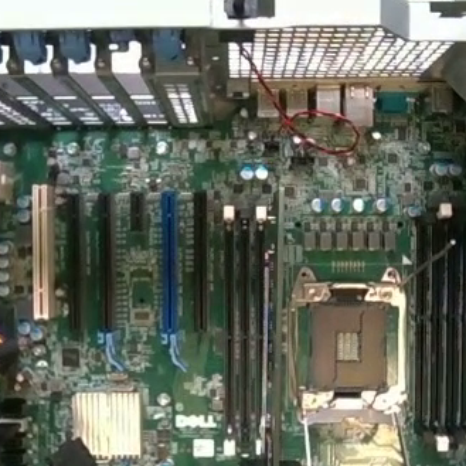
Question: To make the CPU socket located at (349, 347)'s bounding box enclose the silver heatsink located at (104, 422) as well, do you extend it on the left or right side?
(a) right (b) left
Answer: b

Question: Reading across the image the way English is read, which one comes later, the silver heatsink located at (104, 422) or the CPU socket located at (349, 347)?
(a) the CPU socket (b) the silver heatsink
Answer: a

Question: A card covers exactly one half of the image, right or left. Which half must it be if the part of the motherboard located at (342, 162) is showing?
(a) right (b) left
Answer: b

